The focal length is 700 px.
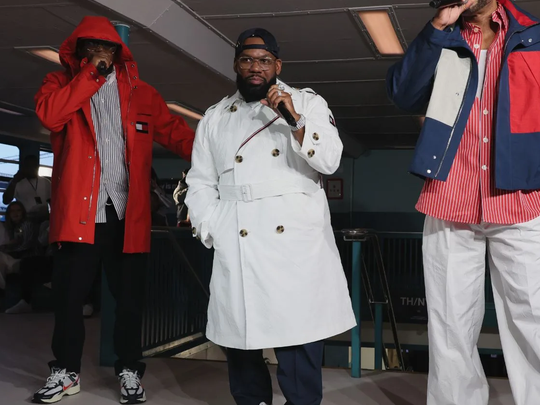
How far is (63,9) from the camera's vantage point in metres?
5.99

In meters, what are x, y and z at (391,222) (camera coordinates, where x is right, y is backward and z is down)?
(2.93, -16.64, 0.48)

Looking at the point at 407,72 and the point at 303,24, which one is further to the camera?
the point at 303,24

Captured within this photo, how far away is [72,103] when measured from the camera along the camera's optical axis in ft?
11.1

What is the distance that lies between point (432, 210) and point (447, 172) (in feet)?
0.50

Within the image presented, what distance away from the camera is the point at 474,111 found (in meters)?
2.53

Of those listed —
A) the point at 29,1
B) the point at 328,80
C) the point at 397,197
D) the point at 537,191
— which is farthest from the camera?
the point at 397,197

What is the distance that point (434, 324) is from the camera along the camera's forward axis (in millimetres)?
2601

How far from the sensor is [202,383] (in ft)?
12.8

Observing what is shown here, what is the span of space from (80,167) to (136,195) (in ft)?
0.98

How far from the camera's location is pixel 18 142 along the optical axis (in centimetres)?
1545

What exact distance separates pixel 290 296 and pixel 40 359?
2678mm

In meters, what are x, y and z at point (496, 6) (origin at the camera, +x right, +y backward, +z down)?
(0.84, -2.51, -0.73)

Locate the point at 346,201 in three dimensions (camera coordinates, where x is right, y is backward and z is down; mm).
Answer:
(1874, -16838, -30)

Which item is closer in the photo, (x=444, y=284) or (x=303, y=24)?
(x=444, y=284)

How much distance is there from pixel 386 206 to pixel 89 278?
533 inches

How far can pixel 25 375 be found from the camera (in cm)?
419

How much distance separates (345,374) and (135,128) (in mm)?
1837

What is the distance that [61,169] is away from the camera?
3546 mm

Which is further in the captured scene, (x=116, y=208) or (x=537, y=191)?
(x=116, y=208)

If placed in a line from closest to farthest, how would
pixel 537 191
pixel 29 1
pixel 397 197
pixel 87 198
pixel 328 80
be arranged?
pixel 537 191, pixel 87 198, pixel 29 1, pixel 328 80, pixel 397 197

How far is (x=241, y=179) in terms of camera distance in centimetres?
283

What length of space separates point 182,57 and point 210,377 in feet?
14.2
